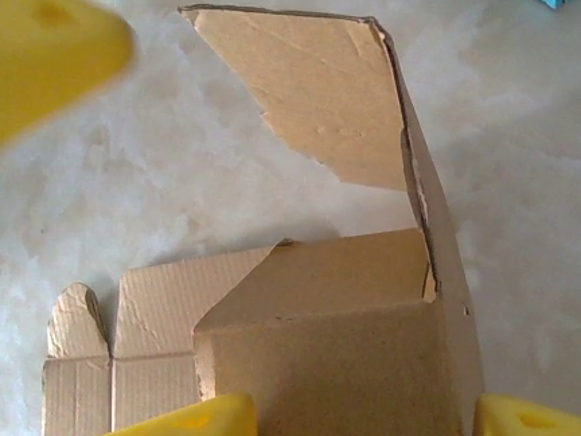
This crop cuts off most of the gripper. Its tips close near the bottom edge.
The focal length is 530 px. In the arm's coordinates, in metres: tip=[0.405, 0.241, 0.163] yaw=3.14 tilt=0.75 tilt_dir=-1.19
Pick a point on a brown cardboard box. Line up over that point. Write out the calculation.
Brown cardboard box: at (344, 333)
Spot straight below the gripper: (365, 421)
Offset right in the picture ≈ -0.002 m
Offset up in the picture ≈ 0.015 m
Picture right, in the arm's axes = (cos(yaw), sin(yaw)) = (cos(3.14), sin(3.14)) = (-1.000, 0.002)
Picture up, in the arm's axes = (-sin(yaw), cos(yaw)) = (-0.002, -1.000)
Move = offset right * picture right + offset up * picture up = -0.002 * (-1.000, 0.002) + 0.015 * (-0.002, -1.000) = (0.002, -0.015) m
New position = tip + move = (0.405, 0.241) + (0.002, -0.015) = (0.407, 0.226) m
Length of the move = sqrt(0.002^2 + (-0.015)^2) = 0.015 m
Lined up before moving (within 0.02 m)? 0.015 < 0.02, so yes
